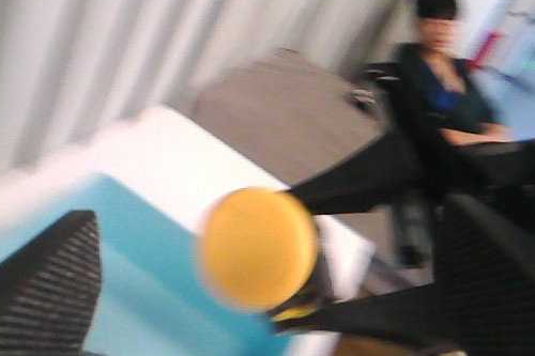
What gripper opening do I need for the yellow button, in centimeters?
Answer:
3.5 centimetres
